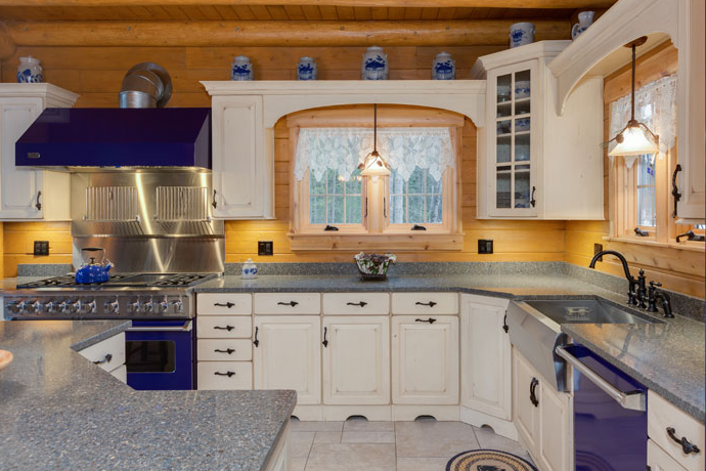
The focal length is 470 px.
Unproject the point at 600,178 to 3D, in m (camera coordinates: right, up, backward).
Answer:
(1.59, 0.37, -2.99)

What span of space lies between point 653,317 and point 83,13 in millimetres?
4148

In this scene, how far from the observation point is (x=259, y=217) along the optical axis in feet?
11.0

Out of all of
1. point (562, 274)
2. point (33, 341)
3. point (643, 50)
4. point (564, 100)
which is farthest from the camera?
point (562, 274)

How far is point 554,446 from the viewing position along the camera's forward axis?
82.0 inches

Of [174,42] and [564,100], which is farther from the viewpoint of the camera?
[174,42]

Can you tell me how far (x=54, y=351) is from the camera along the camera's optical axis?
1.60m

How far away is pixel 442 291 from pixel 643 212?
4.04 feet

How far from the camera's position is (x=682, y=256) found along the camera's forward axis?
85.6 inches

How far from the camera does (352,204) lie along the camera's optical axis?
3700 mm

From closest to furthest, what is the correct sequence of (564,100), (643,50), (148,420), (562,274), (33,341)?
(148,420), (33,341), (643,50), (564,100), (562,274)

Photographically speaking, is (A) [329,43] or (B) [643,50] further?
(A) [329,43]

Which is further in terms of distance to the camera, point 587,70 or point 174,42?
point 174,42

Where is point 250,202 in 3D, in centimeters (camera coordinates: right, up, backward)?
(-73, 24, -334)

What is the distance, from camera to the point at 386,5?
291 cm

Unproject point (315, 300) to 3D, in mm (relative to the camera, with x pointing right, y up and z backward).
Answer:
(-242, -422, -3026)

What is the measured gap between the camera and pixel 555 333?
2.00 m

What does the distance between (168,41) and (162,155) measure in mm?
1078

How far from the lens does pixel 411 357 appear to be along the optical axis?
9.93 feet

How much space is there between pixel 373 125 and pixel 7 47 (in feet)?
9.39

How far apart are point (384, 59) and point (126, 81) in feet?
6.08

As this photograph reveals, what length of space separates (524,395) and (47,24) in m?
4.22

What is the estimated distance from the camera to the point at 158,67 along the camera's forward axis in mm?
3495
